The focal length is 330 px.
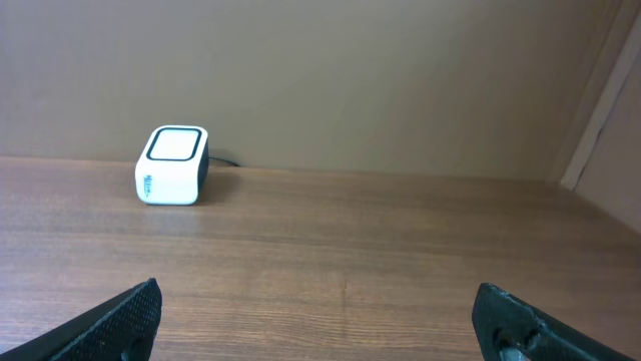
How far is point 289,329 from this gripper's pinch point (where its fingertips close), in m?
0.233

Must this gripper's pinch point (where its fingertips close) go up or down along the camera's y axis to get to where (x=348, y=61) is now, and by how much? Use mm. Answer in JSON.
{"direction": "up", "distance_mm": 238}

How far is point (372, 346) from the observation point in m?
0.291

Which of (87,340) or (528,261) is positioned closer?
(87,340)

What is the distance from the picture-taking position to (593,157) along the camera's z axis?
601 millimetres

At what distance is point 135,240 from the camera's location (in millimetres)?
405

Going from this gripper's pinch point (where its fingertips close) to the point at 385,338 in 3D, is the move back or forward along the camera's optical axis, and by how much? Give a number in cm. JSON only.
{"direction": "forward", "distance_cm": 20.4}

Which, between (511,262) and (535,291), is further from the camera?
(511,262)

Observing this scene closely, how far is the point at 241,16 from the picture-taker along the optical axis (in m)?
0.524

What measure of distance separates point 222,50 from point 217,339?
0.448 meters

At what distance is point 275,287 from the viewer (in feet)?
1.146

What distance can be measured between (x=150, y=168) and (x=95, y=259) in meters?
0.143

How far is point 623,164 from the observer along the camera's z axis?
54.6 centimetres

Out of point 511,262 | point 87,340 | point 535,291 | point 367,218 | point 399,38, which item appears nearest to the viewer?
point 87,340

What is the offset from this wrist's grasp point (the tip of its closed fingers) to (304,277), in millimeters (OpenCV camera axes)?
(-14, 75, 272)

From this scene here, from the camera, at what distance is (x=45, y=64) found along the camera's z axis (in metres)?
0.544

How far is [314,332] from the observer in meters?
0.301

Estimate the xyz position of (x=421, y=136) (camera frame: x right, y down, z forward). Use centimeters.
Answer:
(19.9, -8.2, 62.1)

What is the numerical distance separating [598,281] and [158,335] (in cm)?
49.5

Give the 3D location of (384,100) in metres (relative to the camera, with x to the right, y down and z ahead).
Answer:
(0.121, -0.143, 0.590)

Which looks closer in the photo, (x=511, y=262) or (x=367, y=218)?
(x=511, y=262)

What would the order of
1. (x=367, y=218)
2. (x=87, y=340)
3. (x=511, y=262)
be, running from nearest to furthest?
(x=87, y=340)
(x=511, y=262)
(x=367, y=218)

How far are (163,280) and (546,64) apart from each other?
68.9cm

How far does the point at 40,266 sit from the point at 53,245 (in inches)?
1.57

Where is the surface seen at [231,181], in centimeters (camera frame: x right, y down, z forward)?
(-14.9, 0.2, 56.9)

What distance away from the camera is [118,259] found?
1.223 feet

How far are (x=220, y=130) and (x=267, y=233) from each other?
0.257m
